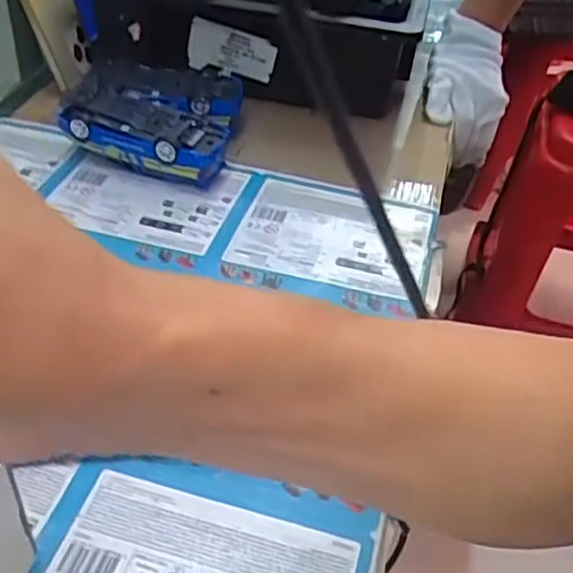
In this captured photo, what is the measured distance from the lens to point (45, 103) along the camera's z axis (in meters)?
0.668

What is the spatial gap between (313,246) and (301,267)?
0.082ft

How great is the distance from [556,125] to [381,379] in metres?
1.013

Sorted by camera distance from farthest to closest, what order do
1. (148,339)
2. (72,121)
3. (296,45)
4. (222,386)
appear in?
(296,45) > (72,121) > (222,386) > (148,339)

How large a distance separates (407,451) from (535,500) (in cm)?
6.5

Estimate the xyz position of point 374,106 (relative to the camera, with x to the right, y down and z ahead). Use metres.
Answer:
(0.087, -0.178, 0.713)

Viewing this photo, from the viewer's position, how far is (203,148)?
53.9cm

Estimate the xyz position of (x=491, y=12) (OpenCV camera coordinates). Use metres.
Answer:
(0.188, -0.252, 0.660)

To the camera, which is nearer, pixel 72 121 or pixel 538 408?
pixel 538 408

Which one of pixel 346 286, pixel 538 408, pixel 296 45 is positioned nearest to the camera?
pixel 538 408

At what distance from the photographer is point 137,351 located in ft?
0.503

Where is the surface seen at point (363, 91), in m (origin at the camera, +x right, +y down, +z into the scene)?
(0.074, -0.187, 0.688)

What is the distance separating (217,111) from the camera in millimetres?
606

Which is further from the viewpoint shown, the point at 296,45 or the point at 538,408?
the point at 296,45

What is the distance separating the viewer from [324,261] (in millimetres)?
495

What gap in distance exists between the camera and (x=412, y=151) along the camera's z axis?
0.631 meters

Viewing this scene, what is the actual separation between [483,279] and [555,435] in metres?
1.108

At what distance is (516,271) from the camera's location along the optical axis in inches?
52.19

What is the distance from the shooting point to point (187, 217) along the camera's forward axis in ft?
1.741

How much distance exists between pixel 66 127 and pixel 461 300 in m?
0.981

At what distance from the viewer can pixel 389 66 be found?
0.642m

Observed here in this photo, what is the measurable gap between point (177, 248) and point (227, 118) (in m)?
0.159

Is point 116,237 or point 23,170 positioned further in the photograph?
point 23,170
